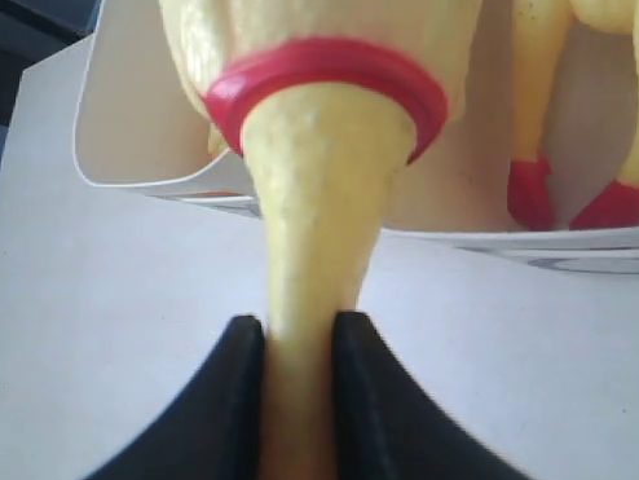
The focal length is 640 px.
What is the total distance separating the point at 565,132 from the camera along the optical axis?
0.322 metres

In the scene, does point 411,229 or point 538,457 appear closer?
point 411,229

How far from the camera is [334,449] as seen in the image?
0.104m

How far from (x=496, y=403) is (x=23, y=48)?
1702mm

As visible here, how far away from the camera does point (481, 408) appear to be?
1.096 feet

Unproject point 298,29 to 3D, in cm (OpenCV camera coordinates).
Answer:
(-0.4, -3.7, 10.9)

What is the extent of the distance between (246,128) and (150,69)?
32.8 centimetres

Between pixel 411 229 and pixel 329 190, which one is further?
pixel 411 229

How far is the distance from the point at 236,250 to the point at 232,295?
0.035 meters

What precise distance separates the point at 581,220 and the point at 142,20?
0.299 m

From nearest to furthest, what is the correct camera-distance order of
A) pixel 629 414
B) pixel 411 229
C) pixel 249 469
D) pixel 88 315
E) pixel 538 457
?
1. pixel 249 469
2. pixel 411 229
3. pixel 629 414
4. pixel 538 457
5. pixel 88 315

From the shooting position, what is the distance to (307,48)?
0.109 meters

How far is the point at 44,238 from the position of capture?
705 mm

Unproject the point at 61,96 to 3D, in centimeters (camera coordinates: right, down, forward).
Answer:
(-31.5, -17.5, 76.2)

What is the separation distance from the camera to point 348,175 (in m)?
0.111

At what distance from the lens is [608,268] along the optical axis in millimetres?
278

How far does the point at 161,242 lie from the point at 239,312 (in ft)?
0.419

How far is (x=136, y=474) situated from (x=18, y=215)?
30.59 inches

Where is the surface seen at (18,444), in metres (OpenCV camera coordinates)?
(-0.296, 0.200, 0.640)

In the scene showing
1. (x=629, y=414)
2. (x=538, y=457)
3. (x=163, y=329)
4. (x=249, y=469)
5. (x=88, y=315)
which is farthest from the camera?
(x=88, y=315)

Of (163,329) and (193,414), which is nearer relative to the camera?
(193,414)

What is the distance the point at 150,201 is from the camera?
1.901 ft

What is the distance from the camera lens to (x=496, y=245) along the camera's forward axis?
20.8 cm
